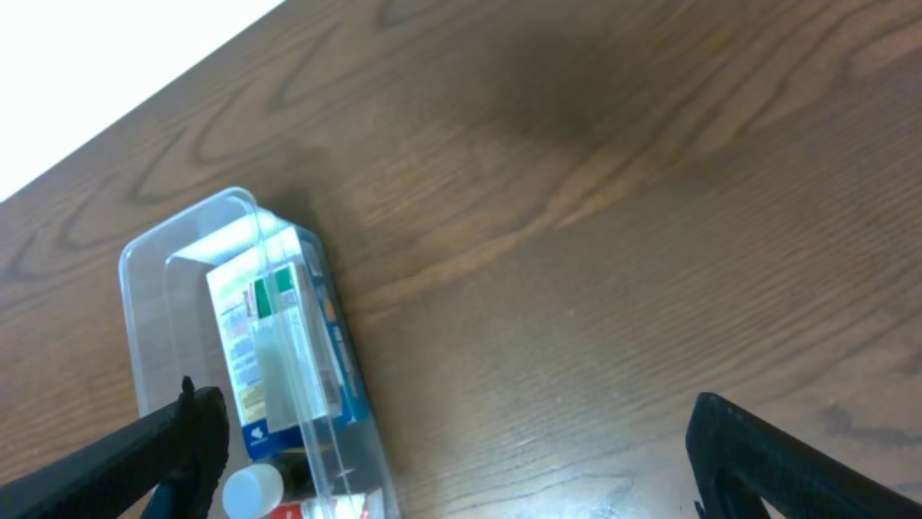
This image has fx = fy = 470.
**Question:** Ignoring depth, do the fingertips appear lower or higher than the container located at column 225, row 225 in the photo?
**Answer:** lower

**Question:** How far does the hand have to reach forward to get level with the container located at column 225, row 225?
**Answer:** approx. 27.0 cm

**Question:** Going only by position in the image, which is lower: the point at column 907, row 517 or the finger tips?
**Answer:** the point at column 907, row 517

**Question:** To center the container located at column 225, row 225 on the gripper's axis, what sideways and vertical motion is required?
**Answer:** left: 18.4 cm, then down: 5.8 cm

